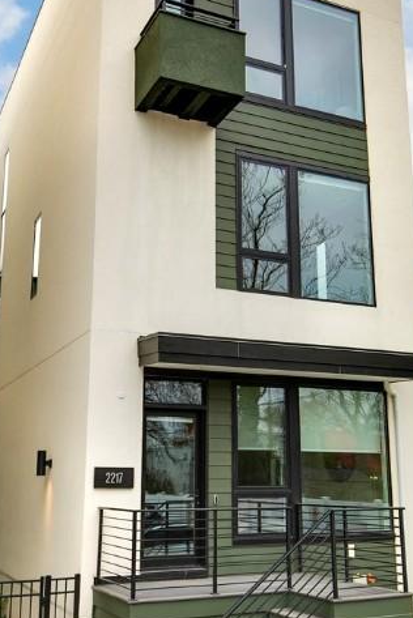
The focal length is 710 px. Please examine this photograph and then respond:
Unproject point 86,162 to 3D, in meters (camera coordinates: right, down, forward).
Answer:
(-1.55, -1.90, 9.22)

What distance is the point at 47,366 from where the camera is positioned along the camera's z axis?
33.5 feet

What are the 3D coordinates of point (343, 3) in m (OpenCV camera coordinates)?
(2.17, -4.85, 11.13)

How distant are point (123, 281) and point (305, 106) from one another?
159 inches

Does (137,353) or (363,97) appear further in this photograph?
(363,97)

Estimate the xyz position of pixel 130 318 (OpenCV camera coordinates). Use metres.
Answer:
(-0.91, 0.11, 8.50)

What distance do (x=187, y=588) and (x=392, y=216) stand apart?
614 centimetres

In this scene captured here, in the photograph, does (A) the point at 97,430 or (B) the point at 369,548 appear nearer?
(A) the point at 97,430

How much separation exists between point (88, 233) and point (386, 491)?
5368 mm

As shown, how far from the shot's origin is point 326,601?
7.00 m

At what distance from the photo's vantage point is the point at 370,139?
10787 millimetres

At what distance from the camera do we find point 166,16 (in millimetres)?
8633

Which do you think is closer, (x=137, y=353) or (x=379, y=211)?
(x=137, y=353)

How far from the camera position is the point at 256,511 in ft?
29.5

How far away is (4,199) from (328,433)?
30.3 feet

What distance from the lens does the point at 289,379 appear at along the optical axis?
31.0ft

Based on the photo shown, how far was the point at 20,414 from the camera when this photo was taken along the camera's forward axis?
1163 cm

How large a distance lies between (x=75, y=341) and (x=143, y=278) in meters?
1.19

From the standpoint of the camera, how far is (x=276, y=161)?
9895 mm

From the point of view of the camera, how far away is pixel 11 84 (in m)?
16.2

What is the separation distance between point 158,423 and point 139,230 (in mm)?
2384
